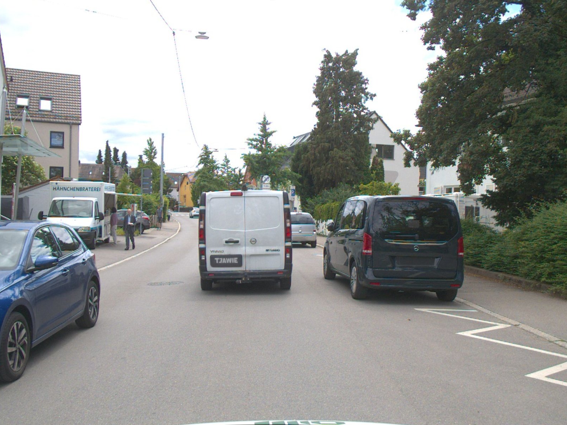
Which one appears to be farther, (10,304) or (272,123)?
(272,123)

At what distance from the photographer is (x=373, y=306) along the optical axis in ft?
31.2

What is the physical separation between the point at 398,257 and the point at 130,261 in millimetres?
11921

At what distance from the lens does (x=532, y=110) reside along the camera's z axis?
43.8ft

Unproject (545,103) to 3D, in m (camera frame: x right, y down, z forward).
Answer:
(6.03, -2.39, 13.29)

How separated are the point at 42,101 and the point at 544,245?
151 feet

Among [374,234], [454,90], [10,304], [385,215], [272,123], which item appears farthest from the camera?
[272,123]

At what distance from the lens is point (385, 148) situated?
2853 inches

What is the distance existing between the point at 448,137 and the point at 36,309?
13.2m

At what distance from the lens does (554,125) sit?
40.1ft

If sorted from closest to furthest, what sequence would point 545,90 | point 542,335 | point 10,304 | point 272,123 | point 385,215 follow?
point 10,304, point 542,335, point 385,215, point 545,90, point 272,123

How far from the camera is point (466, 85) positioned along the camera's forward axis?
14.9 meters

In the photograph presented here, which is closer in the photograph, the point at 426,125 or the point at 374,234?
the point at 374,234

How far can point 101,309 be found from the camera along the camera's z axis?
8.19 metres

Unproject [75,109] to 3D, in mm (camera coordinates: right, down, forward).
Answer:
(-17754, -8401, 48356)

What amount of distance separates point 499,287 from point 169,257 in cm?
1262

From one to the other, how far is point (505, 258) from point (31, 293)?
1097 centimetres

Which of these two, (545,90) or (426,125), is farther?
(426,125)

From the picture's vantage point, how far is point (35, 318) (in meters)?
5.63

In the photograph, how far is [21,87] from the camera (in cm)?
4833

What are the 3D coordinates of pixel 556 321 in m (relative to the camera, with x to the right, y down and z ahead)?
(3.95, 1.51, 8.39)

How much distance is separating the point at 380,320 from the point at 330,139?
37.9m

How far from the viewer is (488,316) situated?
29.5ft
